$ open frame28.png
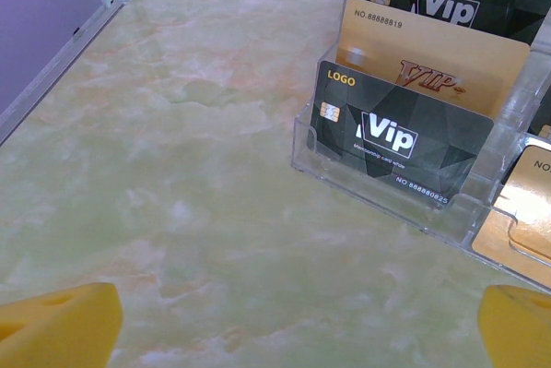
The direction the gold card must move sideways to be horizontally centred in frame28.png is left.
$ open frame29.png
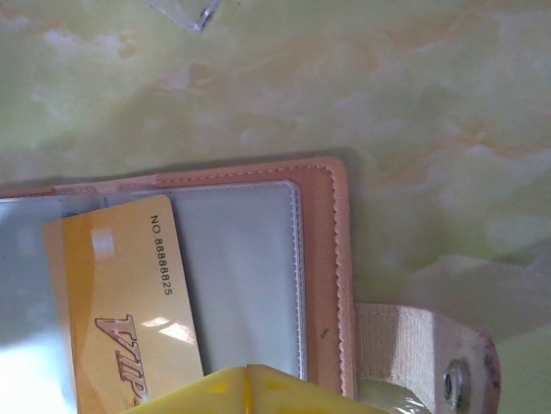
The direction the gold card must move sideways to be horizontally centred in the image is right.
